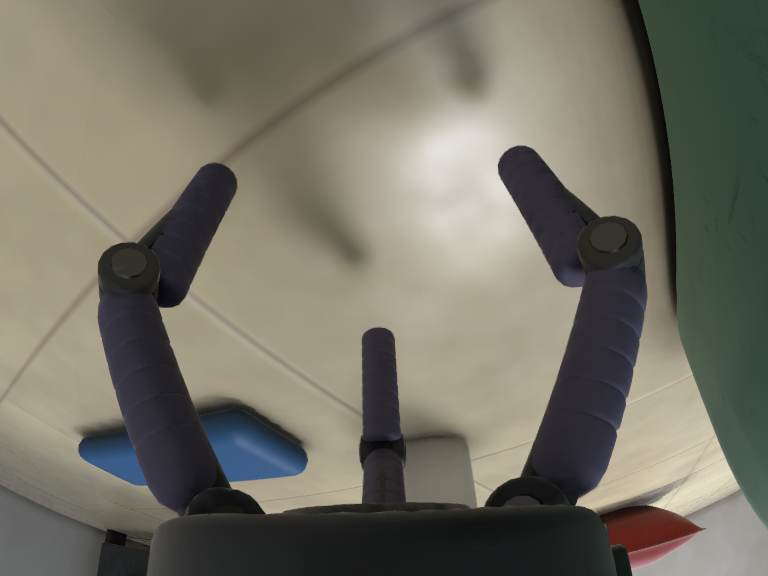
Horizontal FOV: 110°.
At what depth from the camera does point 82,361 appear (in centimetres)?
23.4

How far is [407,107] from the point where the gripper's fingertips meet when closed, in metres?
0.049

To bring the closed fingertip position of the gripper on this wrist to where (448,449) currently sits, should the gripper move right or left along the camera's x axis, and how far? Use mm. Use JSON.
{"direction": "right", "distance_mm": 58}

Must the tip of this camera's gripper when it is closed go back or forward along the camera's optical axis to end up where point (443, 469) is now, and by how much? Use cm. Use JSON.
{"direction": "forward", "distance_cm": 16.6}

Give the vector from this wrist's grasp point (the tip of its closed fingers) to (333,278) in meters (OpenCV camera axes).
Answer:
(-0.019, 0.010, 0.057)

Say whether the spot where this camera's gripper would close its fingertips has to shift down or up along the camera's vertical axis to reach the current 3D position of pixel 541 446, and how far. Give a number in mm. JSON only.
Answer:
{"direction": "down", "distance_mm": 40}

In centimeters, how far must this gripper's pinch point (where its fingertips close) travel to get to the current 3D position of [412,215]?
4.0

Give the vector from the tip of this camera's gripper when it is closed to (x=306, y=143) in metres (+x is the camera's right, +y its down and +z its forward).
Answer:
(-0.024, -0.038, 0.008)

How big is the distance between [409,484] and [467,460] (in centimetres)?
5.5

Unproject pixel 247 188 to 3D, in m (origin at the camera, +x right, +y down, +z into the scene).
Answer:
(-0.054, -0.040, 0.149)

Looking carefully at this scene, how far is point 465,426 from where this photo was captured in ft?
1.024

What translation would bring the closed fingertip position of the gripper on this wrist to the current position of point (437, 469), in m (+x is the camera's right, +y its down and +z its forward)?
(0.047, 0.160, 0.166)

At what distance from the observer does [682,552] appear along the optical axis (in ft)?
6.927

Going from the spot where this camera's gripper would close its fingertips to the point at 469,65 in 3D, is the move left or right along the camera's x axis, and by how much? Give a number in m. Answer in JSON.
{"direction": "right", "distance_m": 0.033}

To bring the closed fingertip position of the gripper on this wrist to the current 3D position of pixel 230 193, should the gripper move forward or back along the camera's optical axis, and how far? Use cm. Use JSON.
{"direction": "back", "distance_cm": 2.3}

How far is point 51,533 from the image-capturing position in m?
0.922

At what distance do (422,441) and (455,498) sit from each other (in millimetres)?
57

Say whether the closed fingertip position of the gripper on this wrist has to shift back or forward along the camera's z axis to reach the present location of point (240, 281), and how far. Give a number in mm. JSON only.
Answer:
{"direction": "forward", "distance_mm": 56}

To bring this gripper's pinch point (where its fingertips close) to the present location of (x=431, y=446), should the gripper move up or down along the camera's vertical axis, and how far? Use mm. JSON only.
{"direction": "down", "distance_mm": 146}
